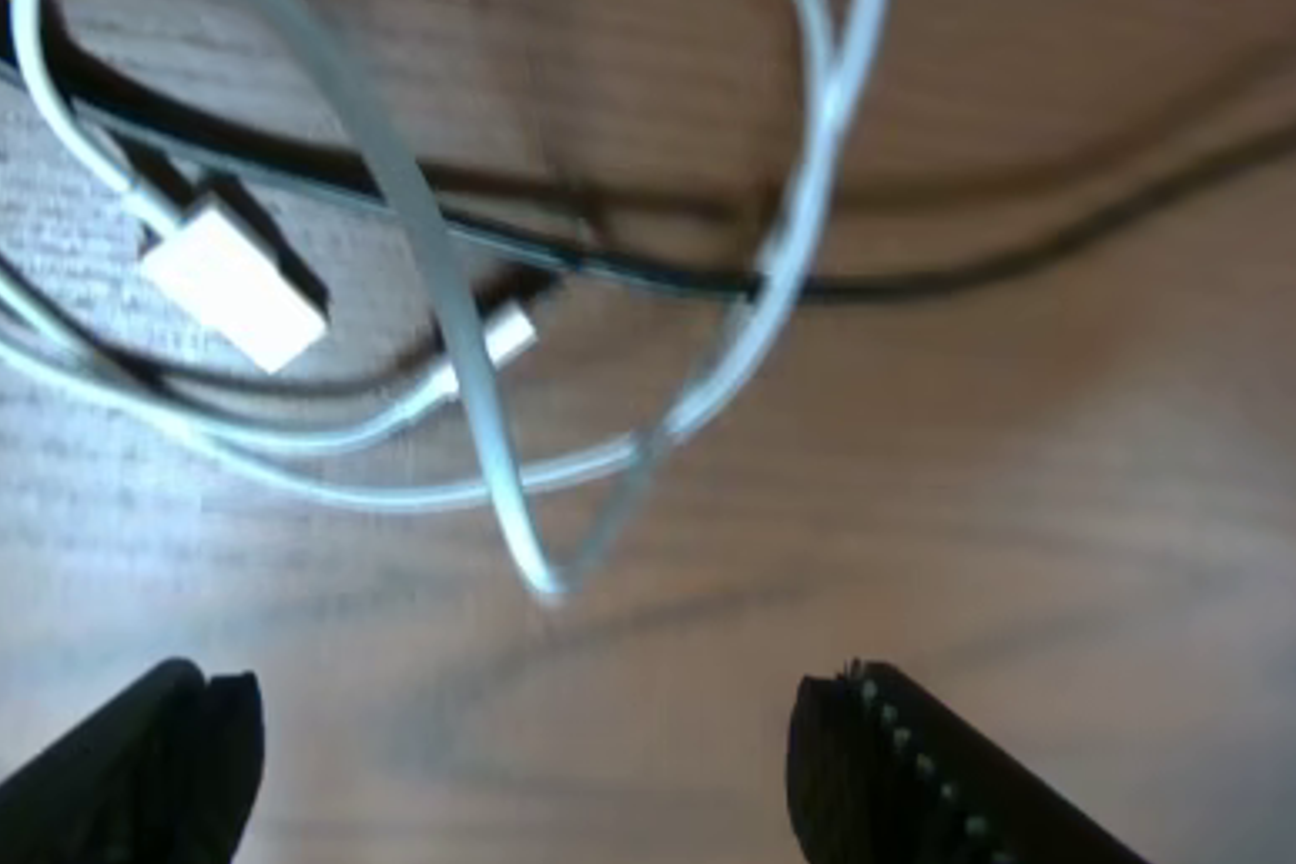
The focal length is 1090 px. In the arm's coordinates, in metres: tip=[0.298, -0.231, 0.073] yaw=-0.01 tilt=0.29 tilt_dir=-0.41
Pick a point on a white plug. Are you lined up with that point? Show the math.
White plug: at (212, 269)
Spot straight below the gripper: (381, 286)
Gap right in the image ~ -0.023 m
Gap up in the image ~ 0.008 m
Image right, in the arm's axes = (cos(yaw), sin(yaw)) = (cos(-0.01), sin(-0.01)) = (1.000, -0.010)
Image up, in the arm's axes = (-sin(yaw), cos(yaw)) = (0.010, 1.000)
Move = gap right * image right + gap up * image up = -0.023 * (1.000, -0.010) + 0.008 * (0.010, 1.000) = (-0.023, 0.008) m
Goal = tip + move = (0.298, -0.231) + (-0.023, 0.008) = (0.275, -0.223) m
Distance to move = sqrt((-0.023)**2 + 0.008**2) = 0.024 m
Lined up (within 0.02 m)? 0.024 >= 0.02, so no
